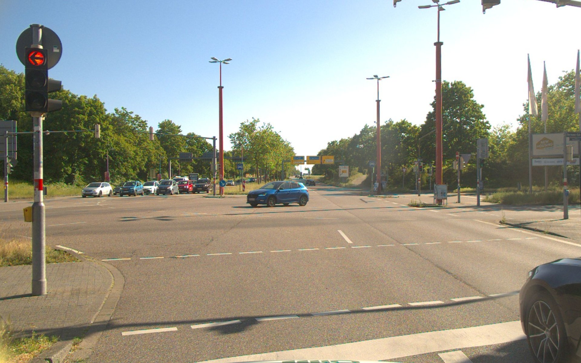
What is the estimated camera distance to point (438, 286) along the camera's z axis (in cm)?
732

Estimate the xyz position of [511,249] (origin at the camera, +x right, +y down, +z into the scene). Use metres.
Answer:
(5.08, 1.59, 11.46)

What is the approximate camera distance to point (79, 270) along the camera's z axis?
27.9 ft

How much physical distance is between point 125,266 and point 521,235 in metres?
11.2

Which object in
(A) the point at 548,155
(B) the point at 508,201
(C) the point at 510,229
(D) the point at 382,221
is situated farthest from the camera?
(A) the point at 548,155

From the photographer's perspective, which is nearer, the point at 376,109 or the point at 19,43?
the point at 19,43

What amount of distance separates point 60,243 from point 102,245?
1.19 metres

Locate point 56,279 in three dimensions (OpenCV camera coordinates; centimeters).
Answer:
(-381, 153, 779)

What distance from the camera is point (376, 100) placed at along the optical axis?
55027 millimetres

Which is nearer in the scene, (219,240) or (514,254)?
(514,254)

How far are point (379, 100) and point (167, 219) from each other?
40055 millimetres

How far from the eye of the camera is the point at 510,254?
10.7m

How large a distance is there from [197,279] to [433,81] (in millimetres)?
27412

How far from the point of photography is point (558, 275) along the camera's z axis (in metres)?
3.97

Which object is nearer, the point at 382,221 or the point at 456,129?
the point at 382,221

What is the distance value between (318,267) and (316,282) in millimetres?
1376

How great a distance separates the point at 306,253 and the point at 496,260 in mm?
3887

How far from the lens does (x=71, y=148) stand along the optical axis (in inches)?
2455

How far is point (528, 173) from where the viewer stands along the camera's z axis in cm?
6834

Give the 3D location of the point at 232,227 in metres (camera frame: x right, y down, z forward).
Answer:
(-2.05, 1.53, 15.99)

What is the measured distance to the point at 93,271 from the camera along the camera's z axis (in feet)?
27.7

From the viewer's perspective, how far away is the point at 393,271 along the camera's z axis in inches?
338

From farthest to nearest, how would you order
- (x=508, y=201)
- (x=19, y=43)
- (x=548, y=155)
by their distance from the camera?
1. (x=548, y=155)
2. (x=508, y=201)
3. (x=19, y=43)
